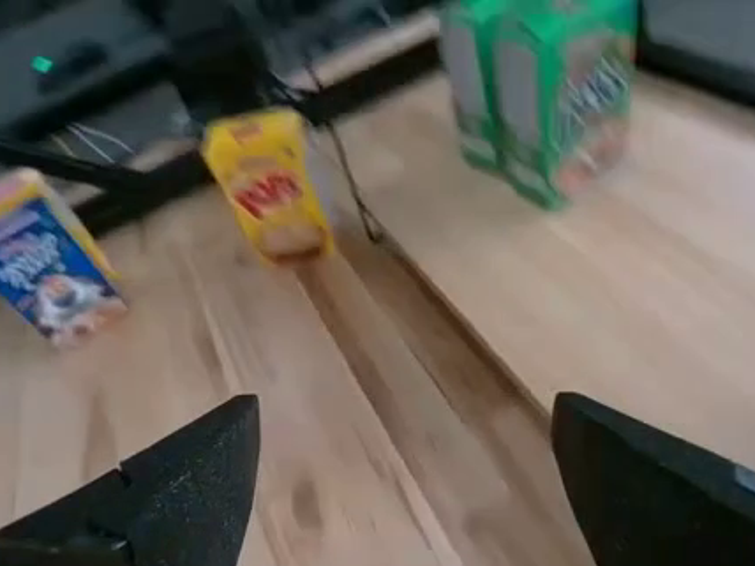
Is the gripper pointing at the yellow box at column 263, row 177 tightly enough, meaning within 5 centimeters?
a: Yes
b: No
b: No
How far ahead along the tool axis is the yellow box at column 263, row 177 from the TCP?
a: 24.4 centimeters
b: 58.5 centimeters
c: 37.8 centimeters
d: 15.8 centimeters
c: 37.8 centimeters
